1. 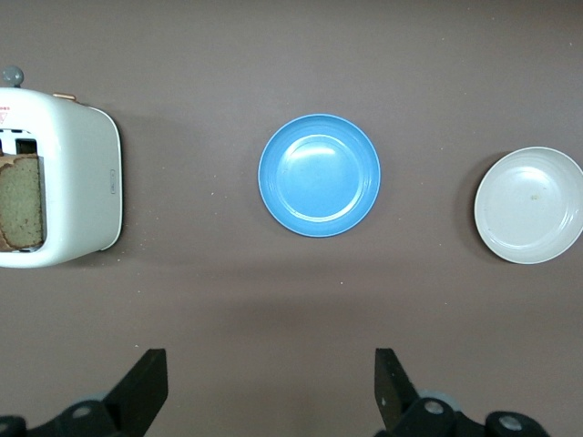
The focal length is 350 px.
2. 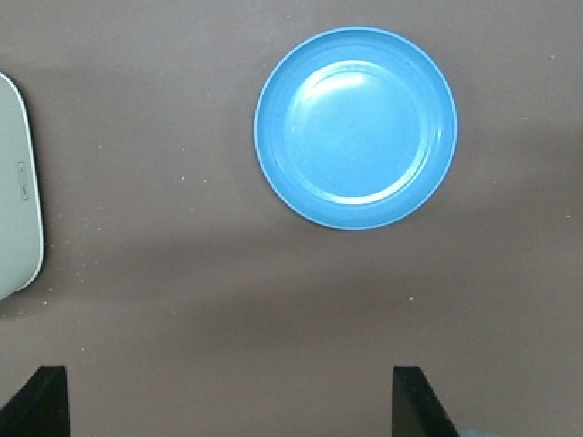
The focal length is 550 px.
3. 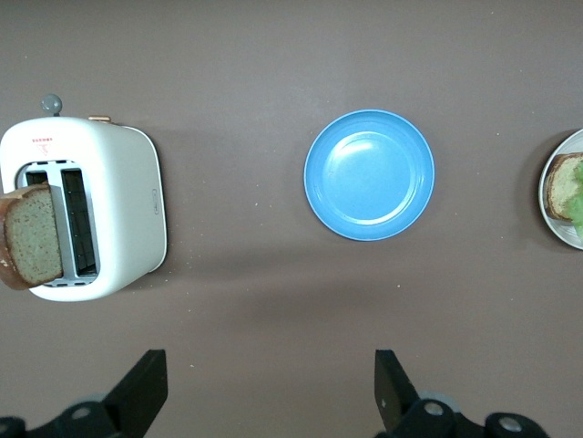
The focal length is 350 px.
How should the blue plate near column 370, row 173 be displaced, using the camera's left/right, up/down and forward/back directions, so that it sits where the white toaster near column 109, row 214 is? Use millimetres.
left 338, down 67, back 137
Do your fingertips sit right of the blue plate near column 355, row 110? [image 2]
No.
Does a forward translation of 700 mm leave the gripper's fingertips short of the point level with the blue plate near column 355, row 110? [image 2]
No.
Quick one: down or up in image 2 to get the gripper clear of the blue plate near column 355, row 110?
down
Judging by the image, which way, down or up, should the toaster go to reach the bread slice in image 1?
down
